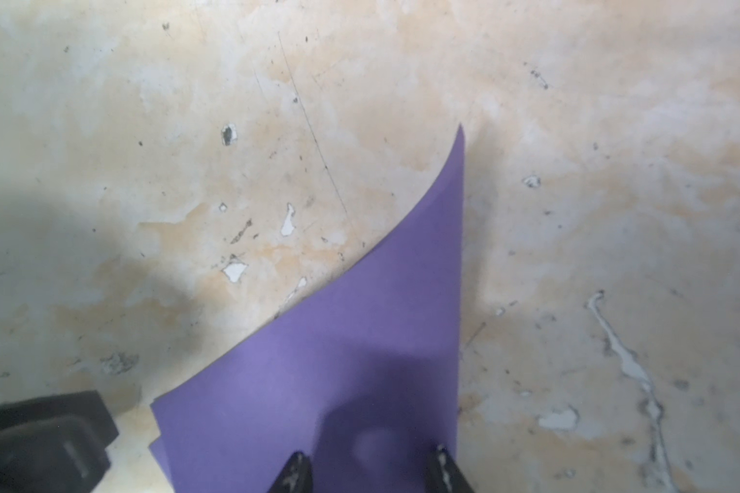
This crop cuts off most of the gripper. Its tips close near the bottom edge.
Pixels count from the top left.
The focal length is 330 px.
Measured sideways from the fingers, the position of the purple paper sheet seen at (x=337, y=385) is 0.7 centimeters left.
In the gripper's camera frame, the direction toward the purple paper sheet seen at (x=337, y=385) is up.
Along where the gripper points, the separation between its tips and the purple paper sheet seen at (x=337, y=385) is 1.4 centimeters.
